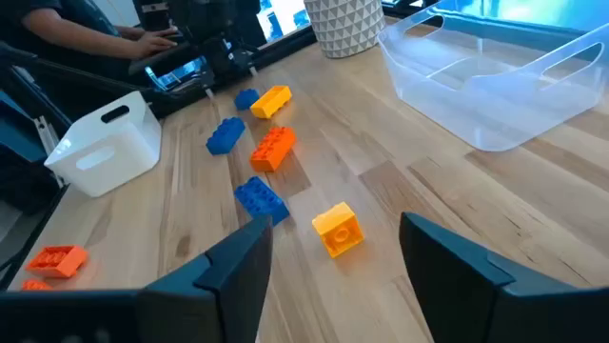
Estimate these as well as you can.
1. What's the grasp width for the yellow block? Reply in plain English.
About 3.3 centimeters, judging by the image.
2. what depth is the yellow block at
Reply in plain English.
About 24.3 centimeters from the camera.
